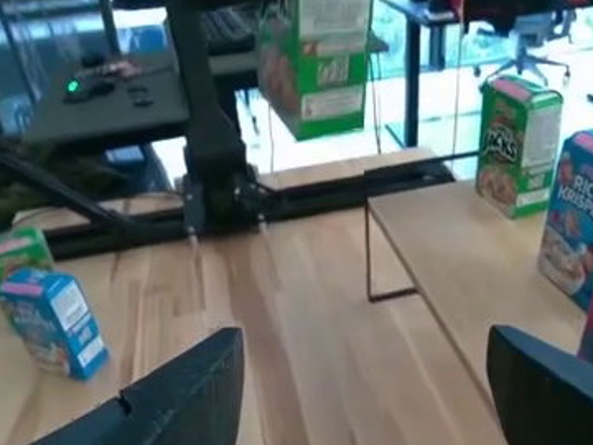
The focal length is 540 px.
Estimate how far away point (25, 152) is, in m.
1.061
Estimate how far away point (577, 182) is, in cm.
40.1
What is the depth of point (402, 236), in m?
0.531
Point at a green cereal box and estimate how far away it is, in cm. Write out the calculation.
Location: (521, 104)
Opposite edges: (514, 217), (524, 80)
Apparent span = √((524 - 514)² + (217 - 80)²) = 137 px
Actual span ≈ 13.0 cm
Depth = focal length · actual span / apparent span = 540 · 13.0 / 137 = 51.2 cm
